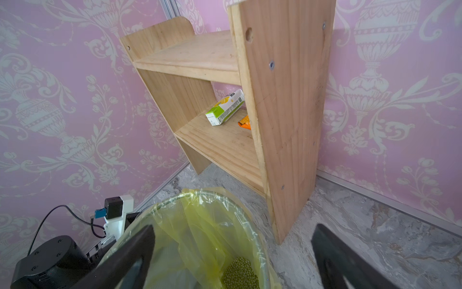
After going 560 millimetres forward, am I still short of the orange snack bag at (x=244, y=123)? no
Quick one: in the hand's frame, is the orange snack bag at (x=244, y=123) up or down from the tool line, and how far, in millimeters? down by 64 millimetres
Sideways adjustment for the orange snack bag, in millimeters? right by 32 millimetres
